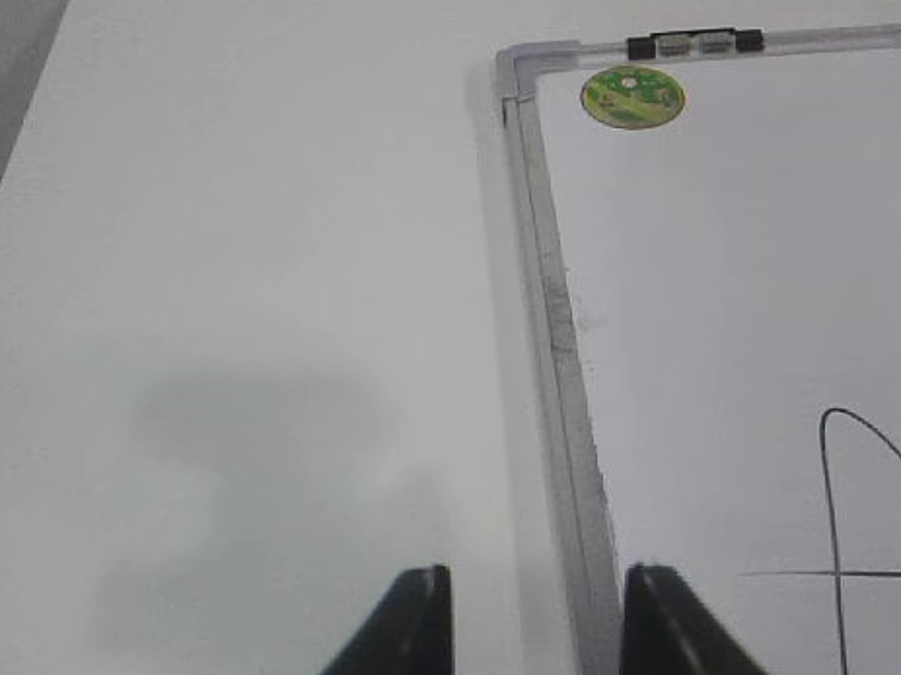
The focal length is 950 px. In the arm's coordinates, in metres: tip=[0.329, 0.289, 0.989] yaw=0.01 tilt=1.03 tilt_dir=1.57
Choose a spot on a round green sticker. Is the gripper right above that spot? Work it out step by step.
Round green sticker: at (633, 94)
Going straight down, the gripper lands: below the picture
Gap right in the picture: about 0.061 m
Gap up in the picture: about 0.396 m
Picture right, in the arm's axes = (cos(yaw), sin(yaw)) = (cos(0.01), sin(0.01)) = (1.000, 0.010)
Picture up, in the arm's axes = (-sin(yaw), cos(yaw)) = (-0.010, 1.000)
Move = gap right * picture right + gap up * picture up = 0.061 * (1.000, 0.010) + 0.396 * (-0.010, 1.000) = (0.057, 0.397) m
Goal = tip + move = (0.329, 0.289) + (0.057, 0.397) = (0.386, 0.686) m
Length of the move = sqrt(0.057^2 + 0.397^2) = 0.401 m
Lined up (within 0.02 m)? 0.401 >= 0.02, so no
